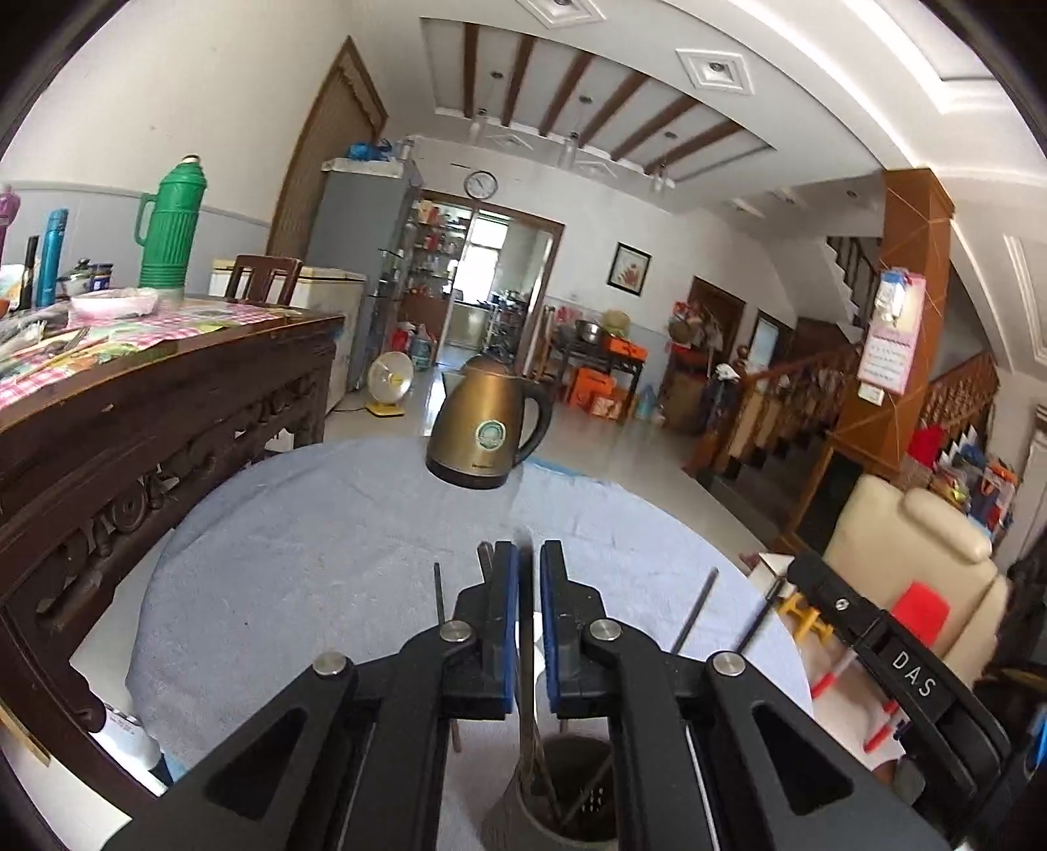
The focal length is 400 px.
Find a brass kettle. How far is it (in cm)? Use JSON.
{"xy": [474, 450], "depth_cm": 65.5}
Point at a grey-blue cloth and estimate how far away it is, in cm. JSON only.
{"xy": [314, 550], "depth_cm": 41.1}
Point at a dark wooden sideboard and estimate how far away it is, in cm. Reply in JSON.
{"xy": [223, 394], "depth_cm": 42.9}
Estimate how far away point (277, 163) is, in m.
1.528
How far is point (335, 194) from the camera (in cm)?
225.4
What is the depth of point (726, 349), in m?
4.983
